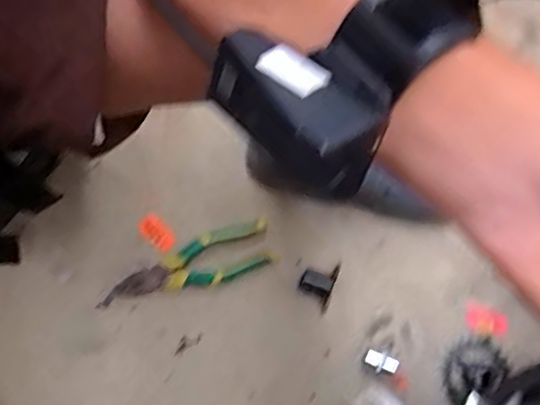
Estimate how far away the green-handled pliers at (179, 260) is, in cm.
69.8
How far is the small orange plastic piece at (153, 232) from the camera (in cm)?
71.2
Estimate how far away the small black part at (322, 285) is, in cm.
68.7
